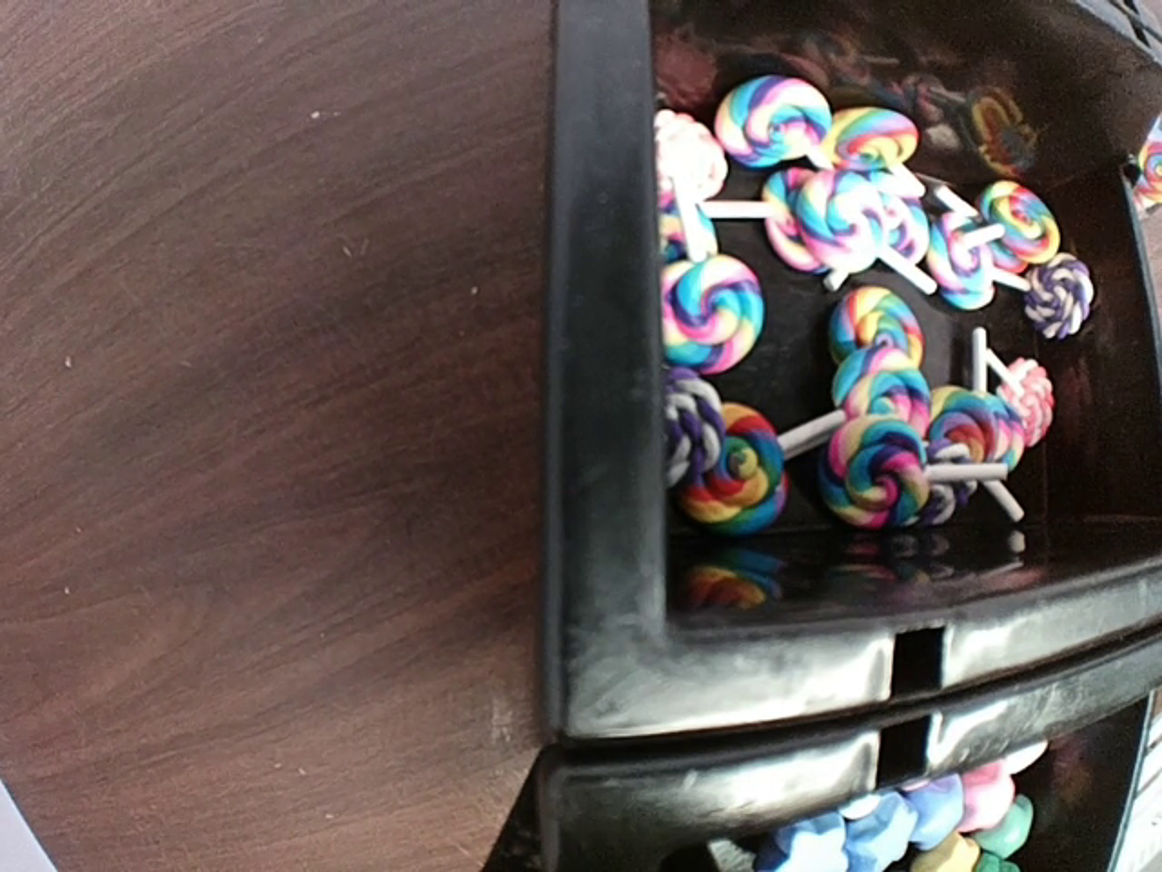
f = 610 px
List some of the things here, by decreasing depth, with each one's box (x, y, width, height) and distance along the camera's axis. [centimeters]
- rainbow swirl lollipop: [999, 358, 56, 89], 14.0 cm
- rainbow swirl lollipop: [926, 213, 69, 98], 13.8 cm
- rainbow swirl lollipop: [977, 180, 83, 89], 13.5 cm
- purple white swirl lollipop: [1024, 253, 71, 87], 13.5 cm
- rainbow swirl lollipop: [763, 167, 63, 105], 13.0 cm
- rainbow swirl lollipop: [828, 285, 96, 84], 13.0 cm
- rainbow swirl lollipop: [842, 369, 89, 63], 12.6 cm
- rainbow swirl lollipop: [822, 107, 97, 64], 12.5 cm
- rainbow swirl lollipop: [832, 345, 83, 62], 12.5 cm
- rainbow swirl lollipop: [795, 171, 91, 103], 12.5 cm
- rainbow swirl lollipop: [661, 254, 103, 120], 12.1 cm
- rainbow swirl lollipop: [675, 403, 113, 133], 12.0 cm
- rainbow swirl lollipop: [659, 202, 60, 63], 12.0 cm
- rainbow swirl lollipop: [715, 74, 117, 93], 12.0 cm
- rainbow swirl lollipop: [819, 416, 111, 113], 12.0 cm
- purple white swirl lollipop: [665, 367, 59, 120], 11.5 cm
- black plastic bin: [543, 0, 619, 743], 4.6 cm
- black plastic bin: [485, 634, 677, 238], 4.5 cm

